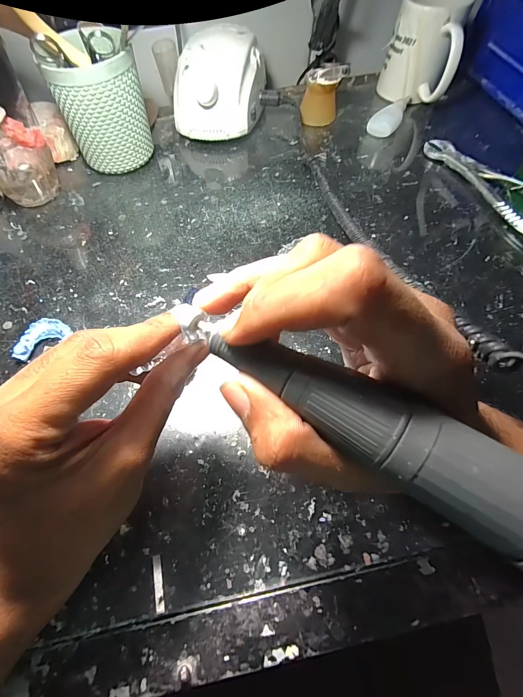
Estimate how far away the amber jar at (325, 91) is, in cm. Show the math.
Edge pixels: (331, 63), (311, 127)
Real size: about 8.7 cm
Size in pixels = sqrt((331 - 311)^2 + (127 - 63)^2) = 67 px
Focal length: about 310 px
Distance from the camera = focal length * real size / size in pixels = 310 * 8.7 / 67 = 40.3 cm
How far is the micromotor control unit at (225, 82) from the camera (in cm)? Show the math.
Edge pixels: (219, 23), (219, 141)
Real size: about 15.3 cm
Size in pixels = 141 - 23 = 118 px
Distance from the camera = focal length * real size / size in pixels = 310 * 15.3 / 118 = 40.2 cm
